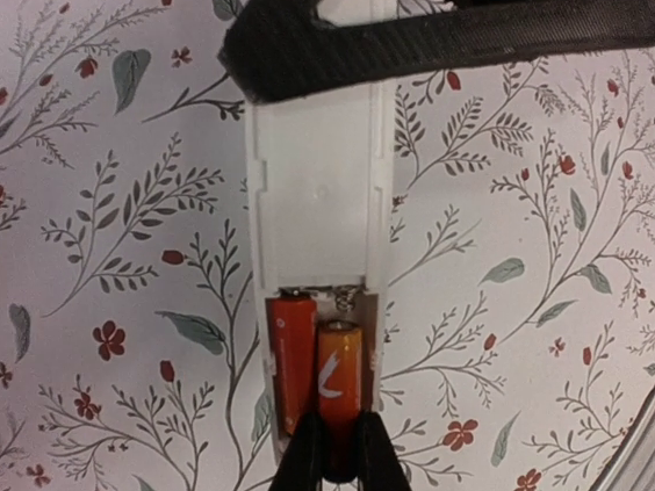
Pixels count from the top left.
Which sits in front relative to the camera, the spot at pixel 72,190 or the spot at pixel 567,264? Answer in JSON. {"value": "spot at pixel 72,190"}
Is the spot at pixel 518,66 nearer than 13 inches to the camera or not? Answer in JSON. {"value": true}
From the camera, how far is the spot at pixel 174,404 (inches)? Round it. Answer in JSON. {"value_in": 6}
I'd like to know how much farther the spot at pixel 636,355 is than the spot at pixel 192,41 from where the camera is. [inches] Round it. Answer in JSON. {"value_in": 1}
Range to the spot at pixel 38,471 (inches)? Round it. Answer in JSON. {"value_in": 6}
